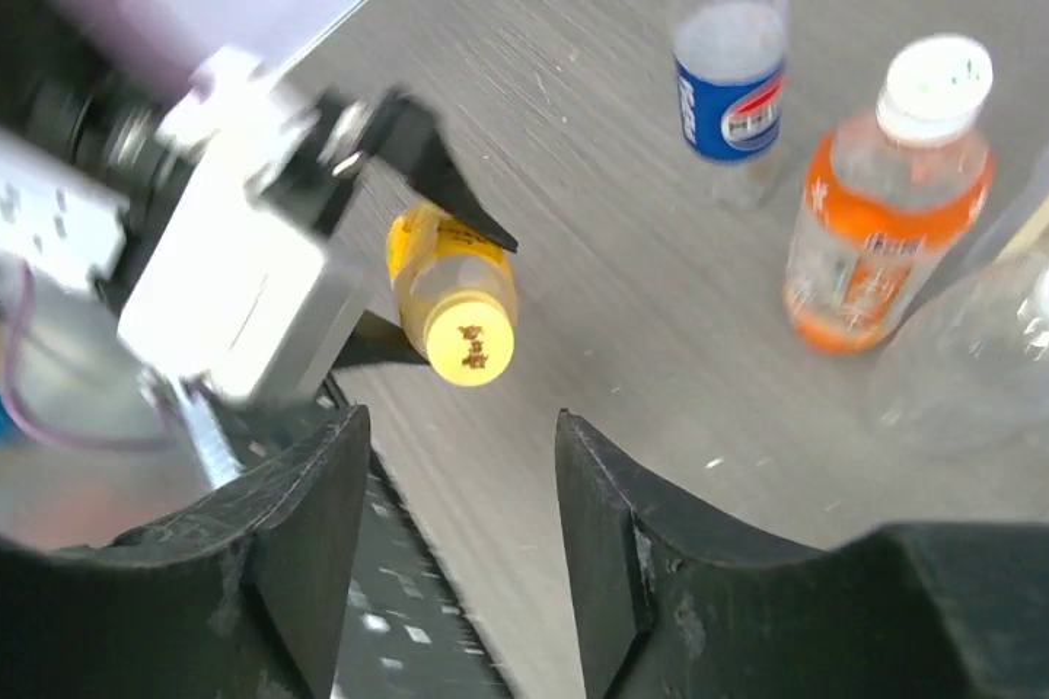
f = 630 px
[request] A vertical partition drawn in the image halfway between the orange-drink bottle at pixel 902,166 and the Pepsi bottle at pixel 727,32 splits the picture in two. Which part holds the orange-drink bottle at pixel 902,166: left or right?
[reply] Right
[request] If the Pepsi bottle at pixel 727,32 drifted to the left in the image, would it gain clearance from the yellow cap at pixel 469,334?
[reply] No
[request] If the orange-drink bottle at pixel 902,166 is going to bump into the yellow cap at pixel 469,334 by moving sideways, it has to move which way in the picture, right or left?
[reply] Left
